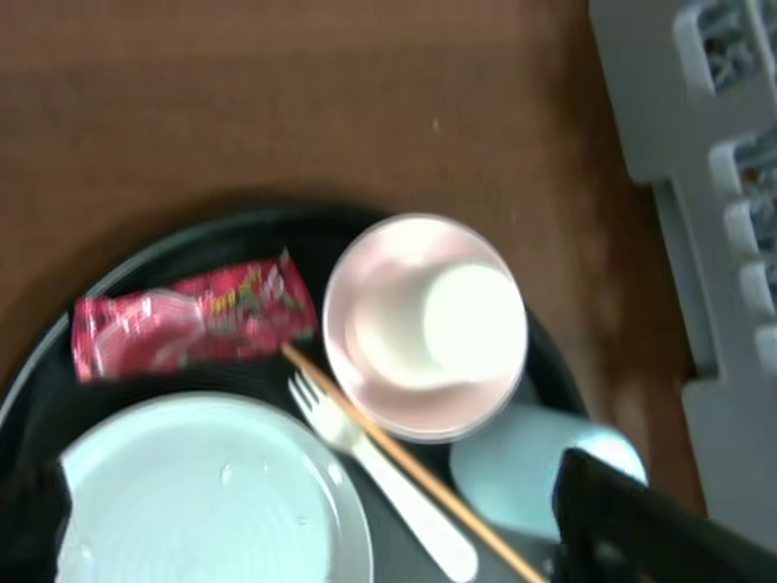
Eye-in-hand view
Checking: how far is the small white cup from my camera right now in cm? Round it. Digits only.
25
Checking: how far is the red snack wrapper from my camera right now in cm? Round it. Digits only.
29
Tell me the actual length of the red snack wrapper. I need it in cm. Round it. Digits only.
13
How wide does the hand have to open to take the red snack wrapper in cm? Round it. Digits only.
5
